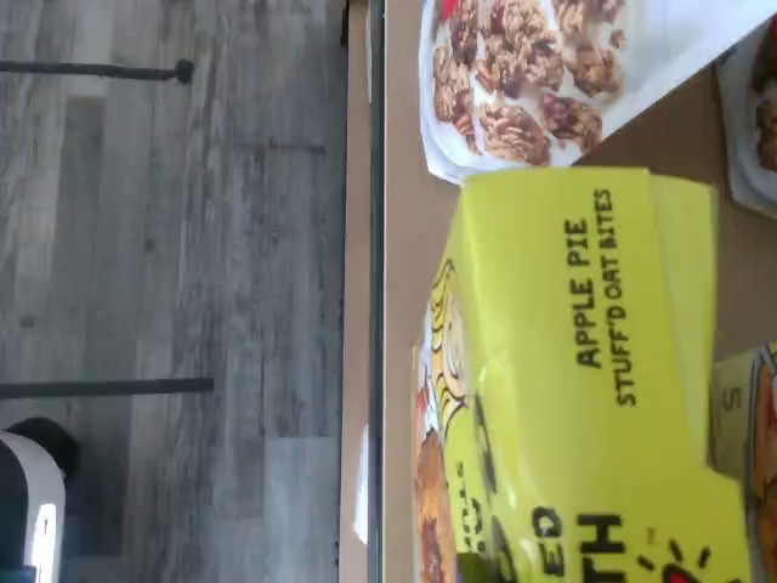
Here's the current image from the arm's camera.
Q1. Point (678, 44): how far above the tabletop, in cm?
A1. It's 13.0 cm up.

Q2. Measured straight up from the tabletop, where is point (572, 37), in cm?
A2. Its height is 10.5 cm.

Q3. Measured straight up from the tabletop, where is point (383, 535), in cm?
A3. Its height is 0.0 cm.

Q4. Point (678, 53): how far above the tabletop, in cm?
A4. Its height is 12.8 cm.

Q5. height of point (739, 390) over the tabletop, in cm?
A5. Its height is 2.3 cm.

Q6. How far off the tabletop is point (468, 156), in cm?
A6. It's 3.0 cm up.

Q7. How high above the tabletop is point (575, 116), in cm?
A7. It's 8.4 cm up.

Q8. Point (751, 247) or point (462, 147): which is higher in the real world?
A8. It's point (462, 147).

